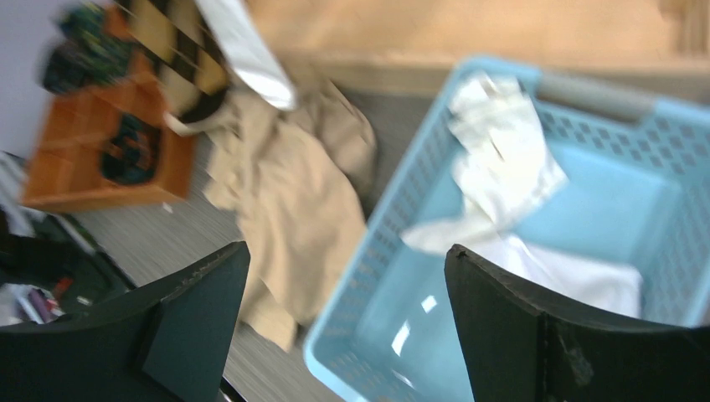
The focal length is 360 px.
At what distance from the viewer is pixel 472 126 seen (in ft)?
1.090

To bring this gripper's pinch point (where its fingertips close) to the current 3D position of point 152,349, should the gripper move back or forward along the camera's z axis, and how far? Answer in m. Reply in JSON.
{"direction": "back", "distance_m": 0.071}

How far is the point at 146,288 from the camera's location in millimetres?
94

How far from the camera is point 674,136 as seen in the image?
262mm

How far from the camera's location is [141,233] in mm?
483

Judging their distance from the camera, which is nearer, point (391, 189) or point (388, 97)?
point (391, 189)

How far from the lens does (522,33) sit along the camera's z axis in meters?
0.381

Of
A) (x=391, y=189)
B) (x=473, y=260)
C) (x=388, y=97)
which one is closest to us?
(x=473, y=260)

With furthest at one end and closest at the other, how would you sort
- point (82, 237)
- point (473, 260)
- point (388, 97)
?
1. point (82, 237)
2. point (388, 97)
3. point (473, 260)

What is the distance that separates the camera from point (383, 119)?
0.410m

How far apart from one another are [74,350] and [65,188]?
0.568 m

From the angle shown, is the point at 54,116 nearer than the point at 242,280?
No

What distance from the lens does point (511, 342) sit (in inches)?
3.48

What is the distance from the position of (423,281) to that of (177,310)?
0.283m

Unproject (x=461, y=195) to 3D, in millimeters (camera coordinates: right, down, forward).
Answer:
(109, -10, 354)

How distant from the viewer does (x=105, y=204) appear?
506 millimetres

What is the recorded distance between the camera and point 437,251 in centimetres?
32.3

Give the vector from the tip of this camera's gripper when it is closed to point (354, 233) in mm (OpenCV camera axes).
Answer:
(7, 7, 184)

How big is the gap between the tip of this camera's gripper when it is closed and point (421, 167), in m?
0.190

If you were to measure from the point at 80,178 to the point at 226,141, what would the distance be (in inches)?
9.33

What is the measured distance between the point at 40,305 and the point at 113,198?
0.642 feet

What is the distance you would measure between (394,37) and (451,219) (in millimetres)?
235

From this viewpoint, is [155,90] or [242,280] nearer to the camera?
[242,280]

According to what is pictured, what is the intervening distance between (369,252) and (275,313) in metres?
0.130

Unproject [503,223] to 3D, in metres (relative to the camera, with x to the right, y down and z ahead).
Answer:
(0.133, 0.015, 0.313)

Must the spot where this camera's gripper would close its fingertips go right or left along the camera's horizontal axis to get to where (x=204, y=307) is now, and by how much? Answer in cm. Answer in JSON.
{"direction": "left", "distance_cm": 4.0}

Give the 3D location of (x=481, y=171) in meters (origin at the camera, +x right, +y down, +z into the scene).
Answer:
(0.121, -0.032, 0.332)
